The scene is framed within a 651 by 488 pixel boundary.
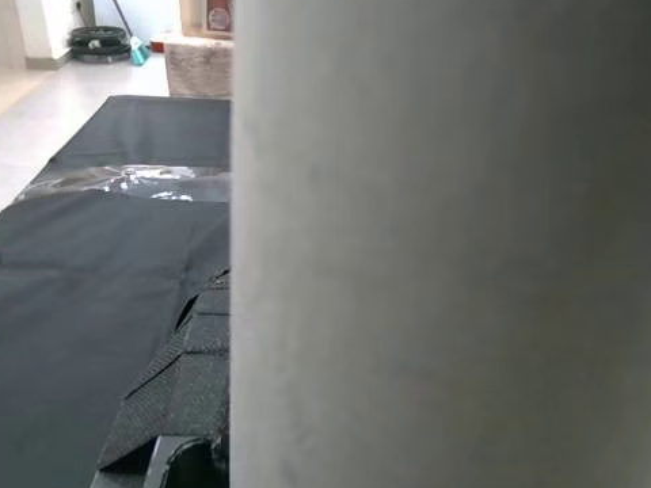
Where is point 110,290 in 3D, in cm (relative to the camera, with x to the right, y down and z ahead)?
(-12.5, 2.7, 32.0)

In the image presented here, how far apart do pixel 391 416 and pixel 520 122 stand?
0.031 meters

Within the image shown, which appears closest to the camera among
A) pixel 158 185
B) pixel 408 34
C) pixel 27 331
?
pixel 408 34

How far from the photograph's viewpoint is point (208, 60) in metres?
0.897

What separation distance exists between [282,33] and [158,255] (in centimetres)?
32.6

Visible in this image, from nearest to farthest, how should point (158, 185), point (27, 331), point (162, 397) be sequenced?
point (162, 397)
point (27, 331)
point (158, 185)

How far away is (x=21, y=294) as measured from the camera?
30.9cm

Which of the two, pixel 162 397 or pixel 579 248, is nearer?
pixel 579 248

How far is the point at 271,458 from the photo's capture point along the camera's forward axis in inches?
2.48

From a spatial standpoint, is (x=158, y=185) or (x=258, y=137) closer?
(x=258, y=137)

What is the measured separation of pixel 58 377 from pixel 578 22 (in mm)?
278

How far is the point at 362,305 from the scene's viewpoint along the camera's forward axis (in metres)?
0.052

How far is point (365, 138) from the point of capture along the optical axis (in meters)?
0.046

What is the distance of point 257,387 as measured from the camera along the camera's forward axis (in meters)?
0.061

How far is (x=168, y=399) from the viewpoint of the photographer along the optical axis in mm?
68

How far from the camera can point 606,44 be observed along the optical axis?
41 millimetres

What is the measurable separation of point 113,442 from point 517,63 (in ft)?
0.196

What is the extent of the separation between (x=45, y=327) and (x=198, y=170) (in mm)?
209

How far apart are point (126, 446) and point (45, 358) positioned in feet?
0.784

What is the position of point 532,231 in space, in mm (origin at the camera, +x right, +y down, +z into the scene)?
(17, -1, 46)

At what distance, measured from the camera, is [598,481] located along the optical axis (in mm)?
59

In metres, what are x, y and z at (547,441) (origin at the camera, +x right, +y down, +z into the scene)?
(0.022, 0.019, 0.056)

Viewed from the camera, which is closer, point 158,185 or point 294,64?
point 294,64
